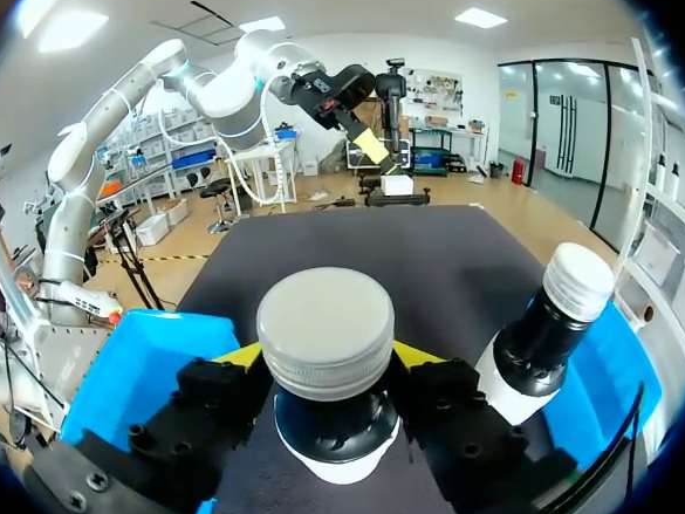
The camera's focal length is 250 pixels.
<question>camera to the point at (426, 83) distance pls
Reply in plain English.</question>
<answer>Approximately 343 centimetres.</answer>
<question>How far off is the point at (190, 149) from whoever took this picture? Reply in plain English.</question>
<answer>That's 353 centimetres.</answer>
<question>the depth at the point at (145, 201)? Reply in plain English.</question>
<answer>366 centimetres from the camera.</answer>
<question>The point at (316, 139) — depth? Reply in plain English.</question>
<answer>The point at (316, 139) sits about 384 centimetres away.</answer>
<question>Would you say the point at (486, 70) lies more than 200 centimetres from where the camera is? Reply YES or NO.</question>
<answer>YES.</answer>
